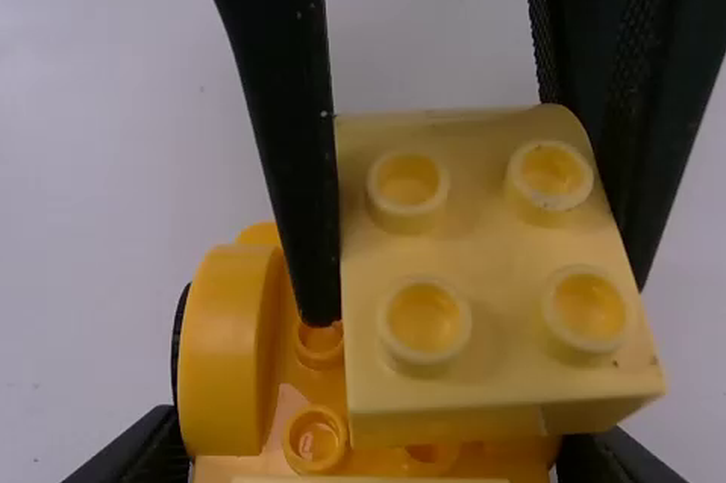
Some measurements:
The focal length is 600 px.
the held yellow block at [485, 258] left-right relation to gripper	right
